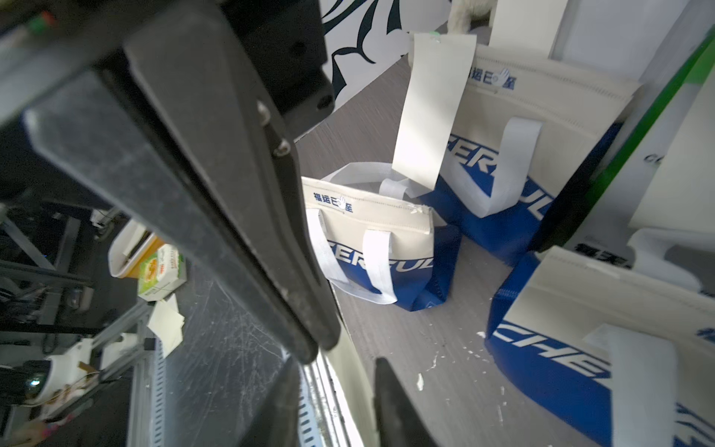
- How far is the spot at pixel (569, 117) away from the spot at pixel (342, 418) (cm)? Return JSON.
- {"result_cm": 45.2}
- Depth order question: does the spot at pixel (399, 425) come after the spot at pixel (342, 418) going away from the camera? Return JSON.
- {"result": false}
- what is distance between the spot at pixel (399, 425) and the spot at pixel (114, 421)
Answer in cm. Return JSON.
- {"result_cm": 90.9}
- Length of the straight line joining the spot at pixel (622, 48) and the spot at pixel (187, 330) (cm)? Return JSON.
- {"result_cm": 86.0}
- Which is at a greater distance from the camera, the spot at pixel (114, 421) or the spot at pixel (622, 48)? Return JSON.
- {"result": "spot at pixel (114, 421)"}
